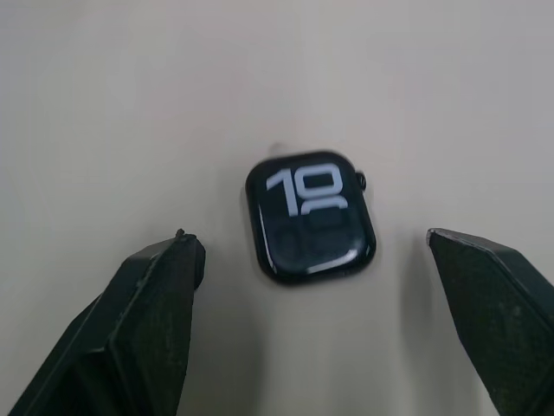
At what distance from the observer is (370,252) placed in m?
0.098

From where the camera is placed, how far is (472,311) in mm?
78

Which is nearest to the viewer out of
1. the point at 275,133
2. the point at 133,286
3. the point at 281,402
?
the point at 133,286

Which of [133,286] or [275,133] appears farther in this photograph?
[275,133]

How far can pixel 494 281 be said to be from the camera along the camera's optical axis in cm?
6.9

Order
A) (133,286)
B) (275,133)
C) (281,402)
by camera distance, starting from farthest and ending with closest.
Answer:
(275,133) → (281,402) → (133,286)

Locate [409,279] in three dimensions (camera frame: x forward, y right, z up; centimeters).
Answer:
(10.0, 3.9, -2.2)

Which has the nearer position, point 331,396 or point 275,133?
point 331,396

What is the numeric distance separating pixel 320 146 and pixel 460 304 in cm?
6.6

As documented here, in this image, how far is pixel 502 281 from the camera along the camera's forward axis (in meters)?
0.066

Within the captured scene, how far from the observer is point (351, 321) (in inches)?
3.73

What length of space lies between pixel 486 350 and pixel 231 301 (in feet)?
0.206

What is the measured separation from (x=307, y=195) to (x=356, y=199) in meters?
0.015

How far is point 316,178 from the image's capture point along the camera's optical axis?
0.346 ft

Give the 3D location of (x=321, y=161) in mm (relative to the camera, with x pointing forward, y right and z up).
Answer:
(108, 14, 13)

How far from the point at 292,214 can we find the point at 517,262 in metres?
0.056

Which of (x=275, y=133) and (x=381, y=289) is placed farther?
(x=275, y=133)

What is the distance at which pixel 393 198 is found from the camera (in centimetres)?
11.2

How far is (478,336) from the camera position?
0.076 m

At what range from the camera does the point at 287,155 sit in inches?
4.40

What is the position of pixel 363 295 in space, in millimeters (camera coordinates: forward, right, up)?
(98, 25, -26)
